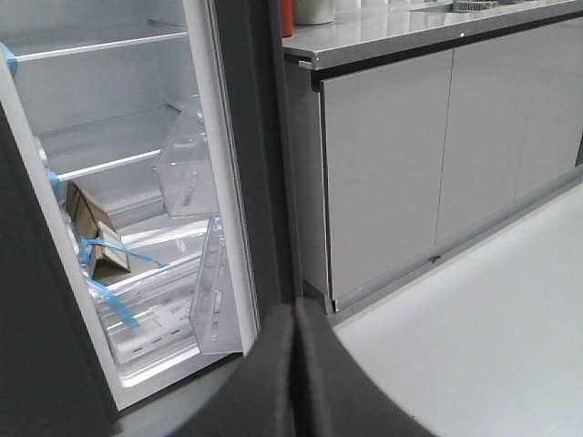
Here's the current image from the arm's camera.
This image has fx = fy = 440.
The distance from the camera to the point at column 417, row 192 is 56.7 inches.
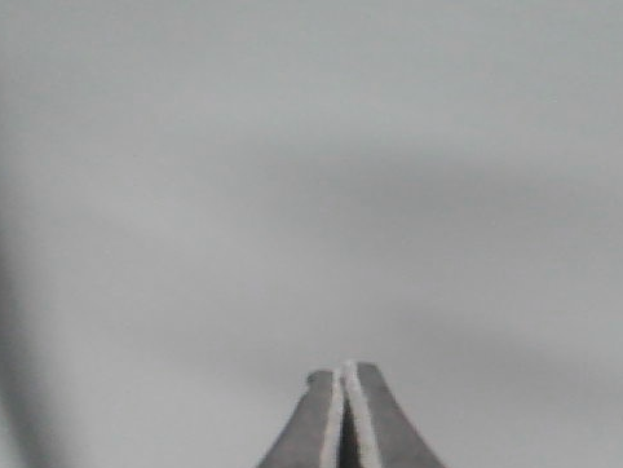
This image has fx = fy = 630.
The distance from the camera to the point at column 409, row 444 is 3.4 inches.
